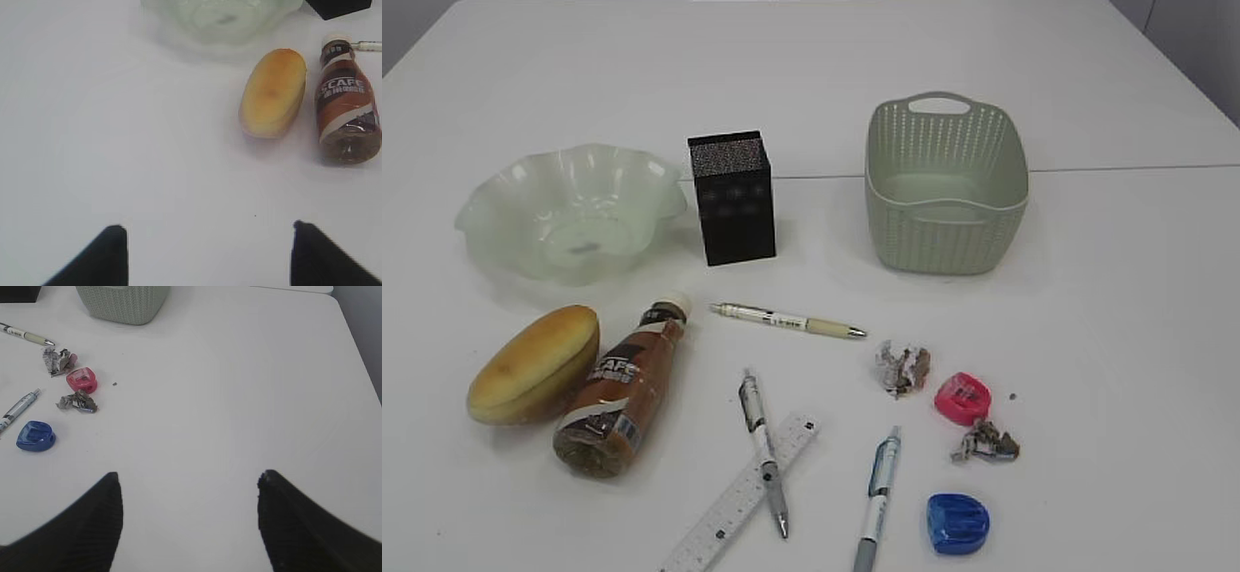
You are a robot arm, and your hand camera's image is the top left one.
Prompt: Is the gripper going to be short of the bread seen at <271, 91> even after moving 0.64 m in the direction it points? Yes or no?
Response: no

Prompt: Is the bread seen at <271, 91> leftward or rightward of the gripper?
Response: right

